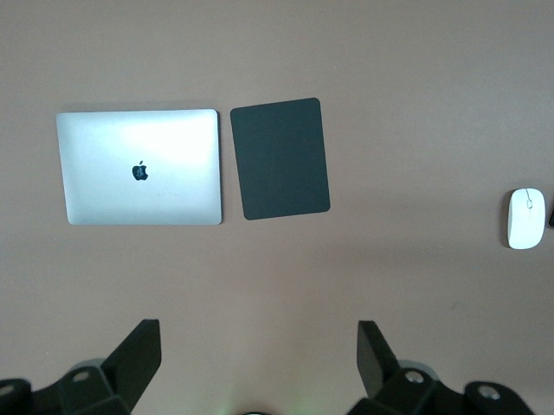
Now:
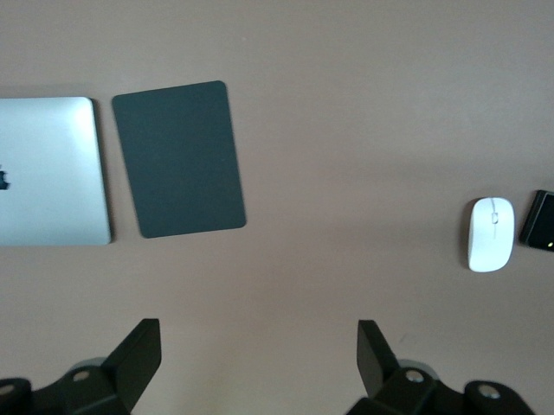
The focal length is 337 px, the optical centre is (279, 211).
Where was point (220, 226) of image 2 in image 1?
[308, 210]
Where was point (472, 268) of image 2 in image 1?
[511, 246]
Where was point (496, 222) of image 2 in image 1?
[530, 207]
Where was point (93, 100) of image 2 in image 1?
[217, 112]
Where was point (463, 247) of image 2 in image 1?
[503, 229]
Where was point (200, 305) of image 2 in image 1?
[288, 275]
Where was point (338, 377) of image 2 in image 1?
[398, 339]
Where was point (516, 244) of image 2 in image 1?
[547, 226]
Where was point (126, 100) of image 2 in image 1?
[242, 112]
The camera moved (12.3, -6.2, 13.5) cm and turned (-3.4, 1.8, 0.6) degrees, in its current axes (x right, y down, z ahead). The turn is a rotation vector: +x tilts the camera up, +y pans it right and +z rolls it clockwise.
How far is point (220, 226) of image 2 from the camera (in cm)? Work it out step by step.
Match in image 1: (308, 210)
Lens distortion: small
With the camera's turn undone = (308, 210) rotated by (3.4, -1.8, -0.6) degrees = (297, 190)
Shift in x = 297 - 220 = 77 px
Pixels from centre = 297 - 279 = 18 px
Depth = (focal length · move right - pixels from centre · move ahead) / shift = (337 · 12.3 - 18 · 13.5) / 77 = (4145.1 - 243) / 77 = 3902.1 / 77 = 50.7 cm
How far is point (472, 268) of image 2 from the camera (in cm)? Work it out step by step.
Match in image 1: (511, 246)
Lens distortion: small
With the camera's turn undone = (511, 246) rotated by (3.4, -1.8, -0.6) degrees = (495, 223)
Shift in y = 223 - 268 = -45 px
Pixels from centre = 223 - 211 = 12 px
Depth = (focal length · move down - pixels from centre · move ahead) / shift = (337 · (-6.2) - 12 · 13.5) / (-45) = (-2089.4 - 162) / (-45) = -2251.4 / (-45) = 50.0 cm
